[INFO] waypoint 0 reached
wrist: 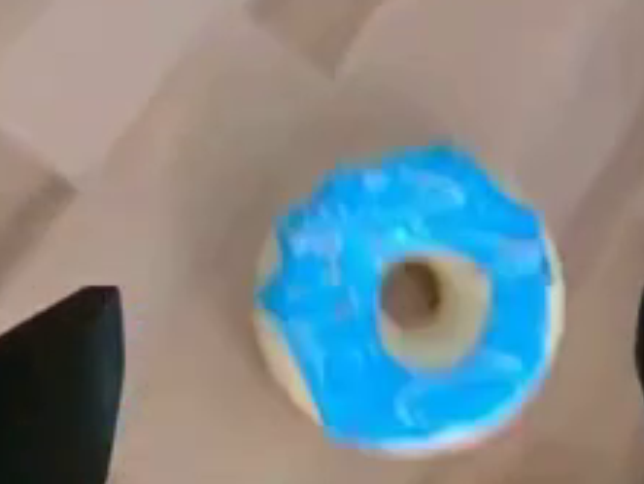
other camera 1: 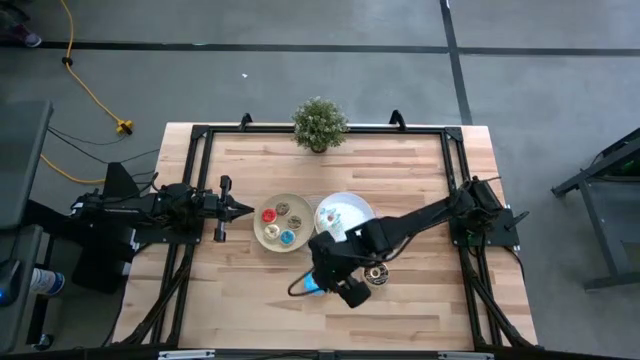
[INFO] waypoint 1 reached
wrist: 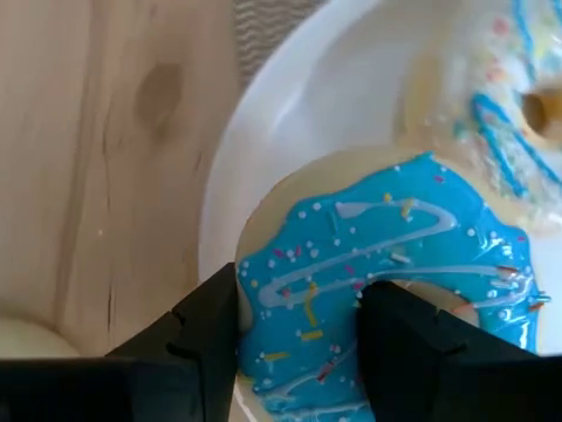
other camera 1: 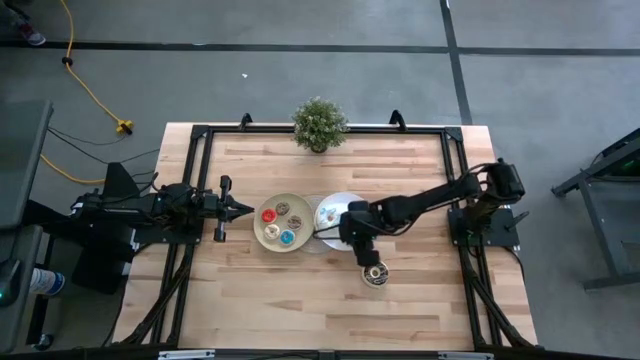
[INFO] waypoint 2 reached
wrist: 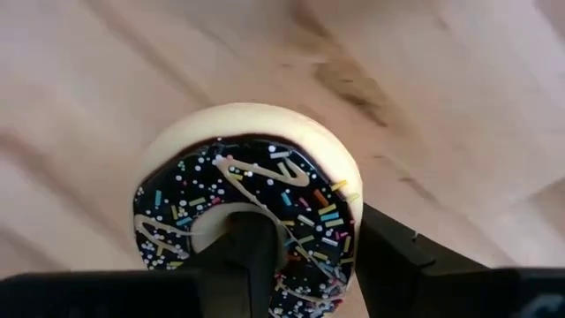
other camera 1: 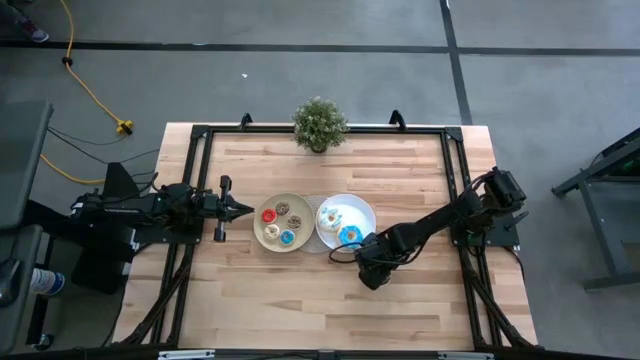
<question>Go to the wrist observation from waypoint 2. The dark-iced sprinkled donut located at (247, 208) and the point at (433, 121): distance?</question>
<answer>Estimated: 6.4 centimetres.</answer>
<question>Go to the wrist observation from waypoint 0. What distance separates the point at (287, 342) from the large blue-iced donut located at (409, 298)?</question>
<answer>Looks like 3.6 centimetres.</answer>
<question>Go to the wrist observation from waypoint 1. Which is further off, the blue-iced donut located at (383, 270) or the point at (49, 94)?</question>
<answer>The point at (49, 94), it's more distant.</answer>
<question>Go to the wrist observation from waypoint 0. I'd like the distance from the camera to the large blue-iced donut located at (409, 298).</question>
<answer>It's 25.6 centimetres away.</answer>
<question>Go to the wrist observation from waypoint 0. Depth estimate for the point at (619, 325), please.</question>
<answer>Estimated at 27.9 centimetres.</answer>
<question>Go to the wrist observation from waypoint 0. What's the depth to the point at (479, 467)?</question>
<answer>It's 27.1 centimetres away.</answer>
